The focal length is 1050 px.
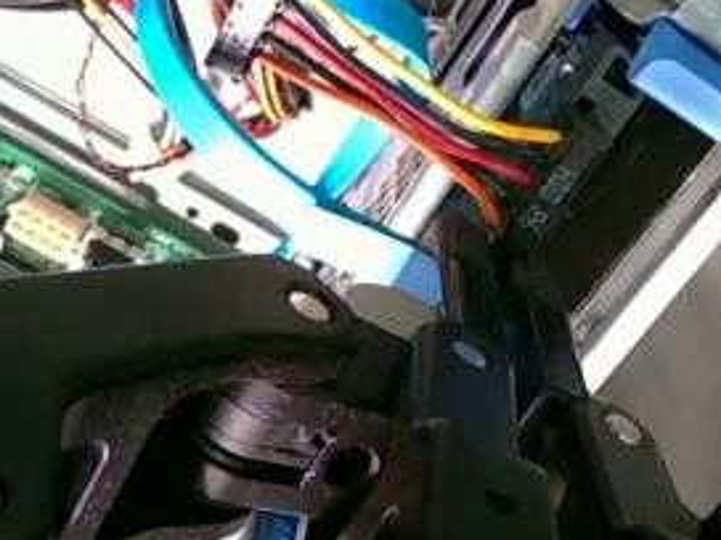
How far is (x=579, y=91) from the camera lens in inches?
6.05

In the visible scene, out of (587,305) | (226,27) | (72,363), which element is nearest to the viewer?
(72,363)

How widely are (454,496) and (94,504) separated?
0.04 m

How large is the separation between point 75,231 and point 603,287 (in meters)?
0.19

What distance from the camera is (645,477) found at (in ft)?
0.39

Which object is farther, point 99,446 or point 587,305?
point 587,305

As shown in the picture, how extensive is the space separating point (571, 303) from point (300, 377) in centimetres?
6.9

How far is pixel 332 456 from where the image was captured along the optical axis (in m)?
0.11

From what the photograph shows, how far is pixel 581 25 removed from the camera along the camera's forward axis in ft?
0.51

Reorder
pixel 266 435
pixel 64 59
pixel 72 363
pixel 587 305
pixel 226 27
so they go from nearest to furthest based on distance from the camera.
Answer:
pixel 72 363 < pixel 266 435 < pixel 226 27 < pixel 587 305 < pixel 64 59

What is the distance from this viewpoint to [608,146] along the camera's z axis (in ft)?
0.50

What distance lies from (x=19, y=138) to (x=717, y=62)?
0.716 feet

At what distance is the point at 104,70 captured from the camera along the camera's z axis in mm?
304

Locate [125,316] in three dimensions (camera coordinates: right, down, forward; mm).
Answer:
(-21, 4, 97)

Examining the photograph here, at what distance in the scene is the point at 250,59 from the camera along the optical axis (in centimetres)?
14.9

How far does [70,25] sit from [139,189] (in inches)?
1.91

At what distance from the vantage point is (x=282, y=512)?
116 millimetres

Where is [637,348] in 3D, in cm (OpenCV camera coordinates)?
(8.2, 2.3, 30.4)

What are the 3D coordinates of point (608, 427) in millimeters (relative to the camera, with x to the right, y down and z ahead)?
(30, 19, 125)

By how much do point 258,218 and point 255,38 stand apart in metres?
0.18

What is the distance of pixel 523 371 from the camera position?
0.13 metres

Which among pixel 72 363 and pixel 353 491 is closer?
pixel 72 363

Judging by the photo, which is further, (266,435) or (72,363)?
(266,435)
